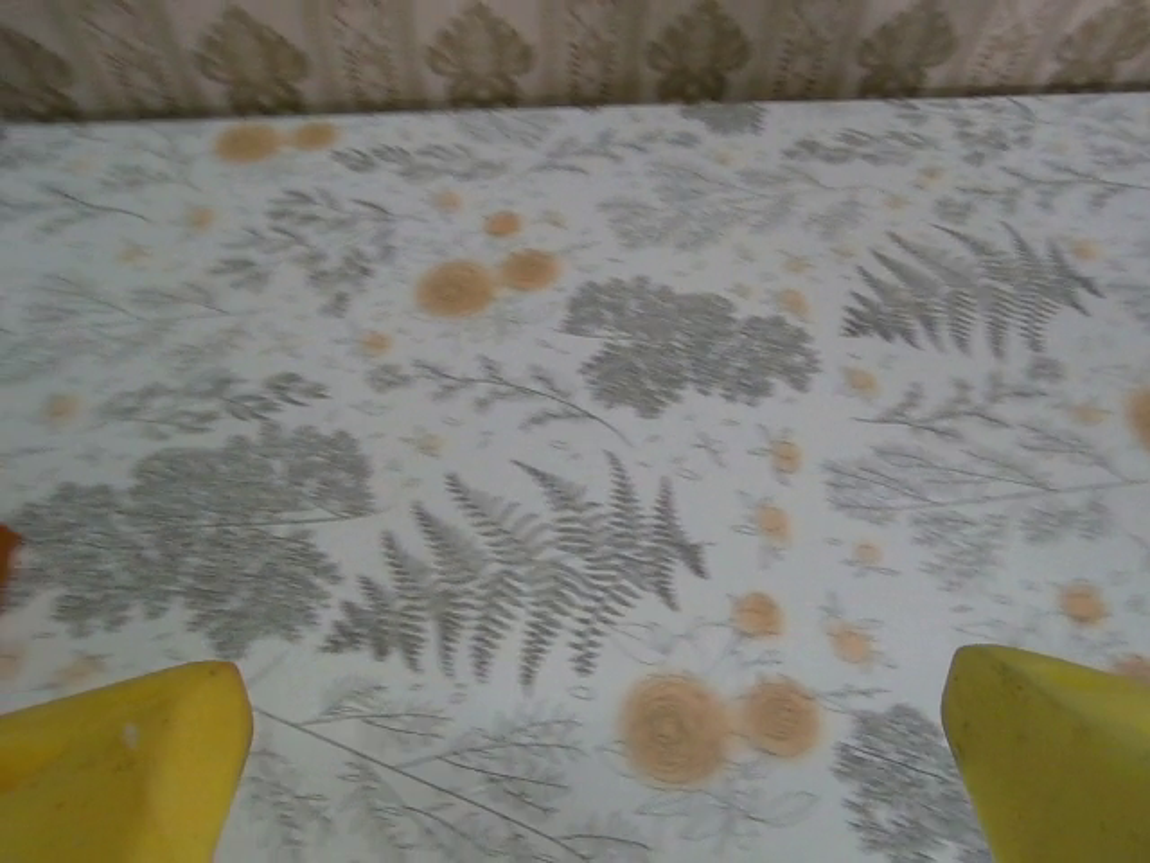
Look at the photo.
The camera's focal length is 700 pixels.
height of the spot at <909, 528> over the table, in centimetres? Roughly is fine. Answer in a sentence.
Measured up from the table, the spot at <909, 528> is at 0 cm.

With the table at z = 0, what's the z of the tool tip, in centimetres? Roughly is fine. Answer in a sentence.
The tool tip's height over the table is 18 cm.

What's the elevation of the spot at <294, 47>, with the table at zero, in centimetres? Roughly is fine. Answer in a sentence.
Measured up from the table, the spot at <294, 47> is at 4 cm.

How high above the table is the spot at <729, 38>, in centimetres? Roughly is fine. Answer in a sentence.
Measured up from the table, the spot at <729, 38> is at 3 cm.

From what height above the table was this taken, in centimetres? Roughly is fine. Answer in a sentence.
The camera is 28 cm above the table.

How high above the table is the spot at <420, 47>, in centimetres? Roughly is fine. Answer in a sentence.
The spot at <420, 47> is 3 cm above the table.

